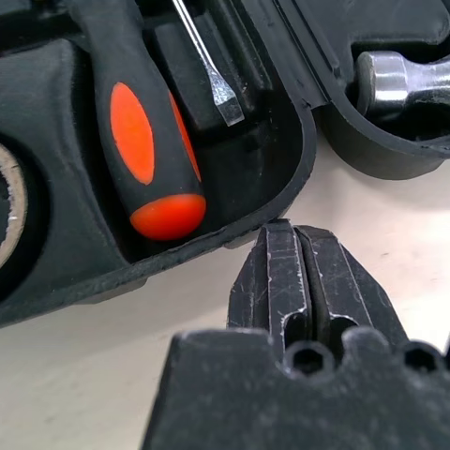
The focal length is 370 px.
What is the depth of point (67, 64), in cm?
11.4
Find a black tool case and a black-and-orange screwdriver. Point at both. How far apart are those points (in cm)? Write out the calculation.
Black tool case: pixel (285, 53), depth ~ 11.7 cm
Black-and-orange screwdriver: pixel (145, 142), depth ~ 10.5 cm
Offset across the image ~ 5.0 cm
Depth offset = 11.7 - 10.5 = 1.2 cm
Distance = sqrt(offset across the image**2 + depth offset**2) = sqrt(5.0**2 + 1.2**2) = 5.1 cm
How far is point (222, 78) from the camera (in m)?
0.126
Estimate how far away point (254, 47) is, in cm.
12.2
